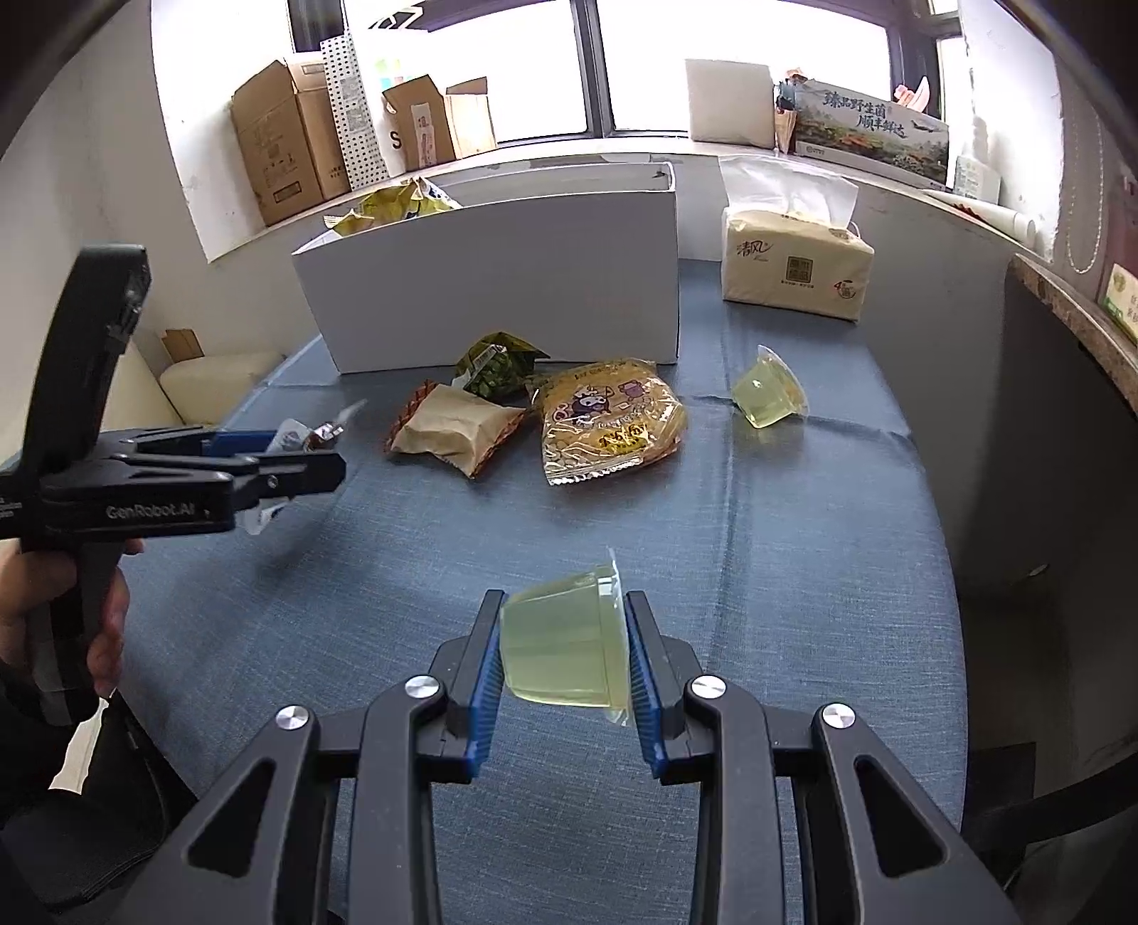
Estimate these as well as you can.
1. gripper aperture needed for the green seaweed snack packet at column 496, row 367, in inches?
Around 1.6 in, I'd say.
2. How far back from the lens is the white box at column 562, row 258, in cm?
Around 24.0 cm.
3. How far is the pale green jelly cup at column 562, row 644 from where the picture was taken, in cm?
Roughly 9.6 cm.
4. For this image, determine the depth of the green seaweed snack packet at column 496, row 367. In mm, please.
It's 244 mm away.
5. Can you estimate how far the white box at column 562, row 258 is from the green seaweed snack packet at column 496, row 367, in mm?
roughly 80 mm
